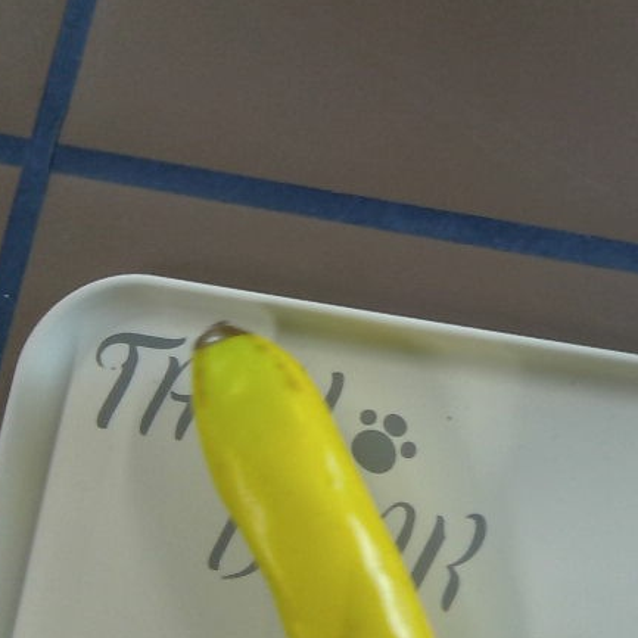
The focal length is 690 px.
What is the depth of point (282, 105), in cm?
22.7
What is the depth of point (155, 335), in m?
0.216
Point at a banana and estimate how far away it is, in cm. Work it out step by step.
Location: (289, 484)
Opposite edges: (240, 529), (359, 473)
Span in the image = √((359 - 240)² + (529 - 473)²) = 132 px
Physical span ≈ 3.4 cm
Depth = focal length · physical span / span in the image = 690 · 3.4 / 132 = 17.8 cm
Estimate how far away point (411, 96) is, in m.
0.227
